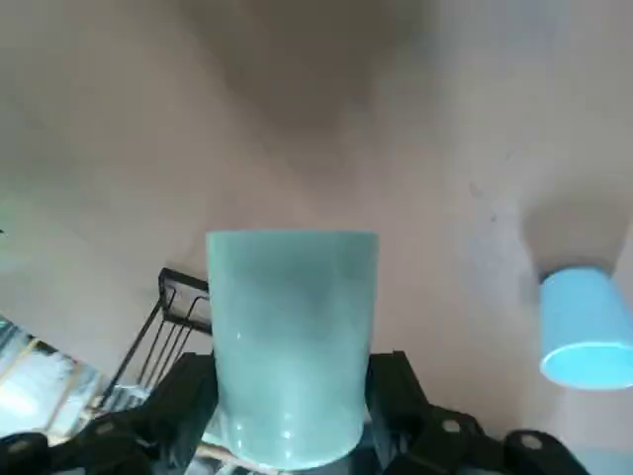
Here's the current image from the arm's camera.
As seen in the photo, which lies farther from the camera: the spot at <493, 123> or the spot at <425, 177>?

spot at <425, 177>

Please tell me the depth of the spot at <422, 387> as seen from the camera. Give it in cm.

59.7

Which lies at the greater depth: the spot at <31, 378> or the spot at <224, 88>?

spot at <31, 378>

